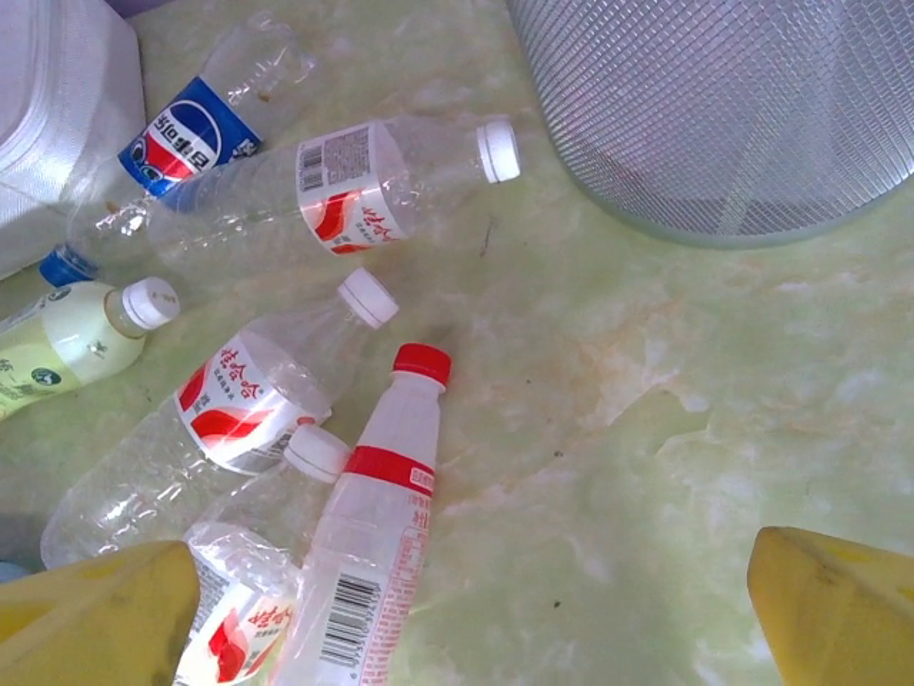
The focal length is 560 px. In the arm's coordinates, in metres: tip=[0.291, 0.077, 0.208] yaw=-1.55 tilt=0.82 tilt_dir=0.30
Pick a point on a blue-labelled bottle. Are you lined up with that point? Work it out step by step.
Blue-labelled bottle: pixel (179, 143)
Where the gripper would land if lowered straight down: (590, 548)
Gap right in the picture ~ -0.231 m
Gap up in the picture ~ 0.251 m
Picture right, in the arm's axes = (cos(yaw), sin(yaw)) = (cos(-1.55), sin(-1.55)) = (0.021, -1.000)
Picture up, in the arm's axes = (-sin(yaw), cos(yaw)) = (1.000, 0.021)
Move = gap right * picture right + gap up * picture up = -0.231 * (0.021, -1.000) + 0.251 * (1.000, 0.021) = (0.246, 0.236) m
Target = tip + move = (0.291, 0.077) + (0.246, 0.236) = (0.537, 0.313) m
Length of the move = sqrt(0.246**2 + 0.236**2) = 0.341 m
Lined up (within 0.02 m)? 0.341 >= 0.02, so no
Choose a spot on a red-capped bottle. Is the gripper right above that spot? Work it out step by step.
Red-capped bottle: pixel (374, 530)
Where the gripper would land if lowered straight down: (590, 548)
Gap right in the picture ~ -0.090 m
Gap up in the picture ~ 0.010 m
Picture right, in the arm's axes = (cos(yaw), sin(yaw)) = (cos(-1.55), sin(-1.55)) = (0.021, -1.000)
Picture up, in the arm's axes = (-sin(yaw), cos(yaw)) = (1.000, 0.021)
Move = gap right * picture right + gap up * picture up = -0.090 * (0.021, -1.000) + 0.010 * (1.000, 0.021) = (0.008, 0.090) m
Target = tip + move = (0.291, 0.077) + (0.008, 0.090) = (0.299, 0.167) m
Length of the move = sqrt(0.008**2 + 0.090**2) = 0.090 m
Lined up (within 0.02 m)? 0.090 >= 0.02, so no
